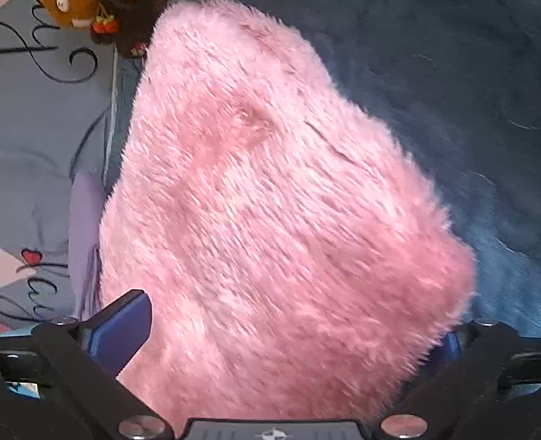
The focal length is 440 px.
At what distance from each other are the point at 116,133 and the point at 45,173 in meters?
0.18

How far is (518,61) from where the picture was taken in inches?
4.20

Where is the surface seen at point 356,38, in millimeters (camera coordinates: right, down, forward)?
(35, -73, 167)

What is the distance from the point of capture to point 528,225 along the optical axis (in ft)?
0.36

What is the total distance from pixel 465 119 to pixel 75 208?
0.72 meters

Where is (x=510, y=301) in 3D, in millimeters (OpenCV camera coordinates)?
(70, 25, 115)

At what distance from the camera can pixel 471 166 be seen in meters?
0.12

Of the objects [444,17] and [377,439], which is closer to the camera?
[377,439]

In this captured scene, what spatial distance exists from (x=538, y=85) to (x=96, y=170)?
781 mm

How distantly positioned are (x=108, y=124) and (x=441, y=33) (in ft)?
2.35

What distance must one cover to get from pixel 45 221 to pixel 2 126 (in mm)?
207

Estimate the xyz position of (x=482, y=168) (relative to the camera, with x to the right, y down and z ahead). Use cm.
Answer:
(6.4, -1.5, 12.2)

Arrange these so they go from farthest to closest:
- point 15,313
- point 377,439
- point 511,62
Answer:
point 15,313, point 511,62, point 377,439

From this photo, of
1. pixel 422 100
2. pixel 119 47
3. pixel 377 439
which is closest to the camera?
pixel 377 439

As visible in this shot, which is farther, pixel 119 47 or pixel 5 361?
pixel 119 47

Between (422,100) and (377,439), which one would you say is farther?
(422,100)

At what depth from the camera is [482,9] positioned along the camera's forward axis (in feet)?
0.36

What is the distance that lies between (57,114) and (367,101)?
2.365 feet

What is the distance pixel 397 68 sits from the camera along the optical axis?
14.9 cm

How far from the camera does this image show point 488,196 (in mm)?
121

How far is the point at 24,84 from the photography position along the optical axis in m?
0.69

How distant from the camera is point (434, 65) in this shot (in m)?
0.13

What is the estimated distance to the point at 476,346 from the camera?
8.0 centimetres
